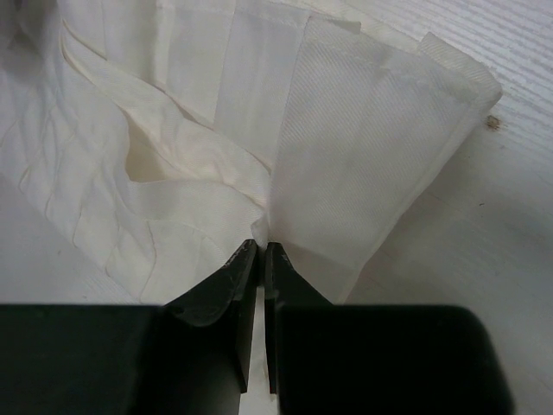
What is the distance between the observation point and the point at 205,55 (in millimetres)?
203

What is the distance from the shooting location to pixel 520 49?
0.13m

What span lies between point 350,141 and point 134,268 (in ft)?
0.65

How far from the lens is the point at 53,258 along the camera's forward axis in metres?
0.35

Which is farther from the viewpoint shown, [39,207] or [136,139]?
[39,207]

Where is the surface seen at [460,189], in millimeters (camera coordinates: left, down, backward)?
(-81, -10, -148)

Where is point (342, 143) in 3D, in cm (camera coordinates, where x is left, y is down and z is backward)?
(-3.1, -3.3, -16.0)

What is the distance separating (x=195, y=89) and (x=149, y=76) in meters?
0.04

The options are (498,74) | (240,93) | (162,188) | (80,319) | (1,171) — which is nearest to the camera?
(80,319)

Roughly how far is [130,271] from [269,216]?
0.487ft

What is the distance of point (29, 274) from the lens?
15.33 inches

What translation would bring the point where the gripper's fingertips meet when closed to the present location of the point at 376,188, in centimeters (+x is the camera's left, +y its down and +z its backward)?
(-5.3, -2.8, -0.9)

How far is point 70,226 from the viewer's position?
0.30 meters

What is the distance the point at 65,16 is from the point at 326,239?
10.92 inches

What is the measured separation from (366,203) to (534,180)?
2.64 inches

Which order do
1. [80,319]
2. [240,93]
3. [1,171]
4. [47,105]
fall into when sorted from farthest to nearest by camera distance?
[1,171], [47,105], [240,93], [80,319]

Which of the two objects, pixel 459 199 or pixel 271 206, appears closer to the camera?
pixel 459 199

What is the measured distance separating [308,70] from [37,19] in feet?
0.90

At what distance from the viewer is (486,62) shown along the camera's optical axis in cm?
13.6

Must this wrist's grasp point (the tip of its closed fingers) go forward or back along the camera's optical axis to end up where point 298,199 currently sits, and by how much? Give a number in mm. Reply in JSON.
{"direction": "forward", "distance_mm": 24}

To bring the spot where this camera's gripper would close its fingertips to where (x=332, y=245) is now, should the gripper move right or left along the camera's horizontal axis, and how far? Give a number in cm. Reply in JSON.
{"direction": "right", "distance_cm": 3.4}

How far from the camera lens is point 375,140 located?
0.15 metres

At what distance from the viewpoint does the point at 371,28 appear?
0.16 meters

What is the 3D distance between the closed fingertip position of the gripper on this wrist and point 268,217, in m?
0.04

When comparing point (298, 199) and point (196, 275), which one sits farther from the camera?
point (196, 275)

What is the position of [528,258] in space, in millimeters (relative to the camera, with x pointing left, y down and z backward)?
(-105, 19, -140)

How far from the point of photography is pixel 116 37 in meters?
0.24
